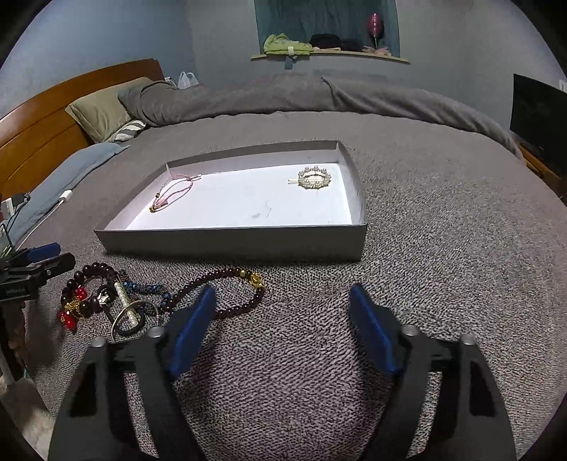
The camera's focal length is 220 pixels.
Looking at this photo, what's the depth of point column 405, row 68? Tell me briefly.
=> Somewhere near 144.9 cm.
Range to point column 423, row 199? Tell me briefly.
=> It's about 21.2 cm away.
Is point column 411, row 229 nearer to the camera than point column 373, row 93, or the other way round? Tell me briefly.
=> Pretty sure it's point column 411, row 229.
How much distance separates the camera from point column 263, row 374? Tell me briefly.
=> Maybe 10.0 cm.
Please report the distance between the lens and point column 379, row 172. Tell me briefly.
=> Estimated at 27.2 cm.
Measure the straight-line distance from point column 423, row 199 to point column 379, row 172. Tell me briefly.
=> Around 7.9 cm, point to point.
